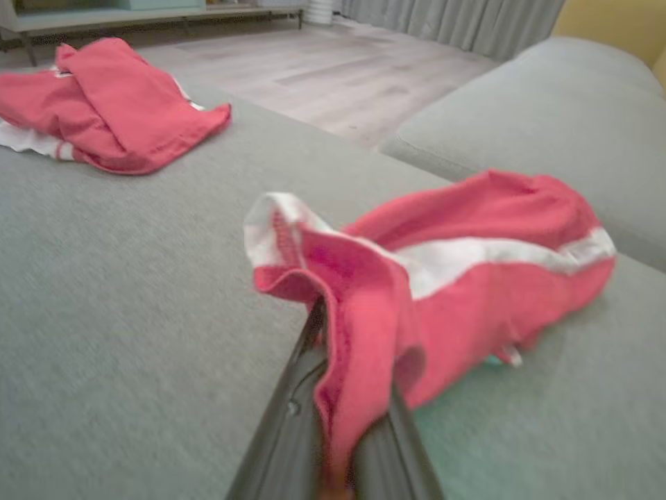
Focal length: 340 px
Please verify whether the lens is less than 10 cm from the surface at (2, 344). (yes/no) No.
how far is it the surface at (485, 221) to the surface at (175, 471) Roughly 21.5 cm.
Estimate the true distance between the surface at (635, 348) and the surface at (12, 58). Roughly 238.0 cm.
What's the depth to the surface at (638, 91)? Roughly 100.1 cm.
The surface at (635, 348) is how far from the camera? Roughly 20.8 cm.
Length of the straight line joining the surface at (2, 344) and the surface at (638, 91)? Roughly 144.4 cm.
